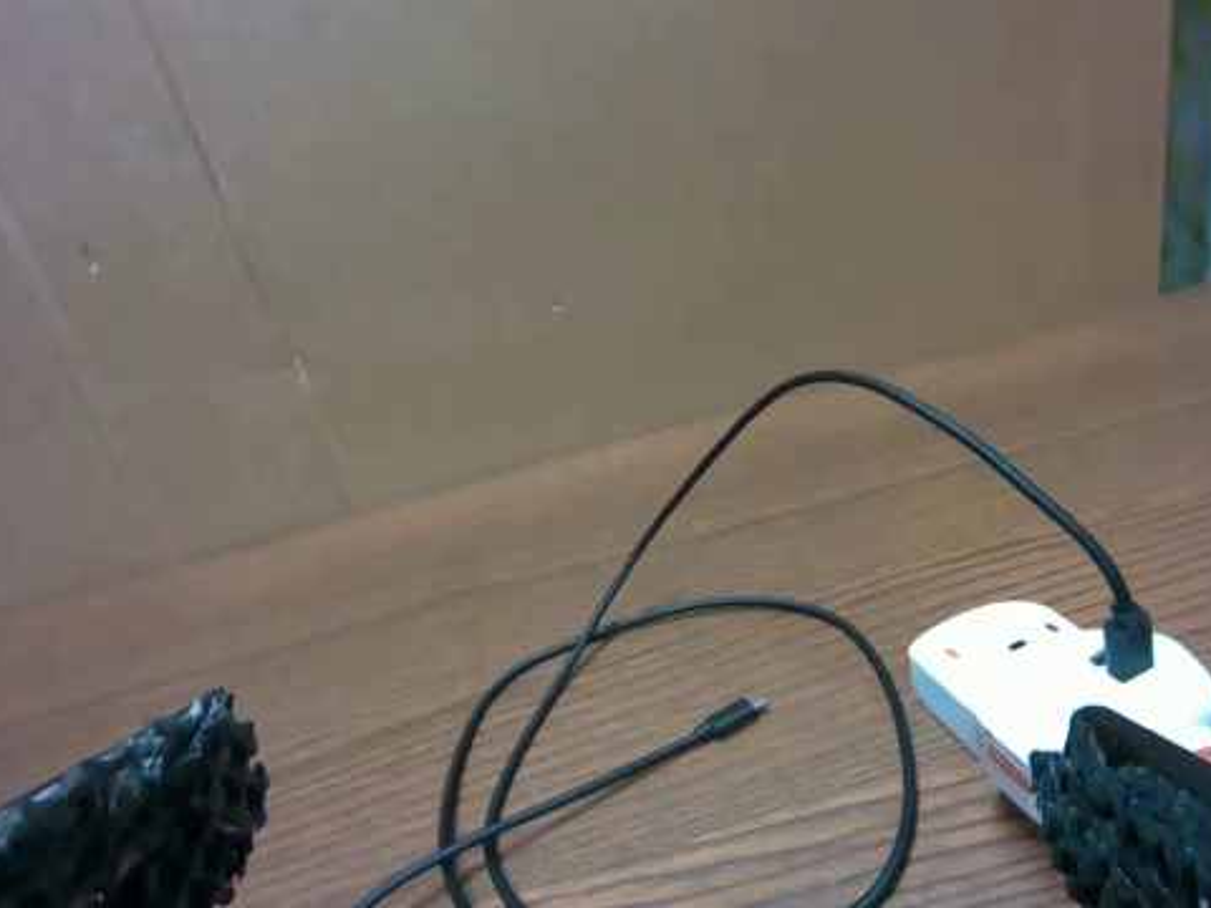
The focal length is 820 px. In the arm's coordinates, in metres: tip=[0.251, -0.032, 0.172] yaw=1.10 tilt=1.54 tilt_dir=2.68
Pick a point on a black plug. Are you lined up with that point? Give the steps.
Black plug: at (1131, 644)
Spot straight below the gripper: below the picture
Offset right in the picture ≈ 0.121 m
Offset up in the picture ≈ 0.133 m
Picture right, in the arm's axes = (cos(yaw), sin(yaw)) = (cos(1.10), sin(1.10)) = (0.454, 0.891)
Picture up, in the arm's axes = (-sin(yaw), cos(yaw)) = (-0.891, 0.454)
Move = offset right · picture right + offset up · picture up = 0.121 · (0.454, 0.891) + 0.133 · (-0.891, 0.454) = (-0.064, 0.168) m
New position = tip + move = (0.251, -0.032) + (-0.064, 0.168) = (0.187, 0.136) m
Length of the move = √((-0.064)² + 0.168²) = 0.180 m
Lined up (within 0.02 m)? 0.180 ≥ 0.02, so no
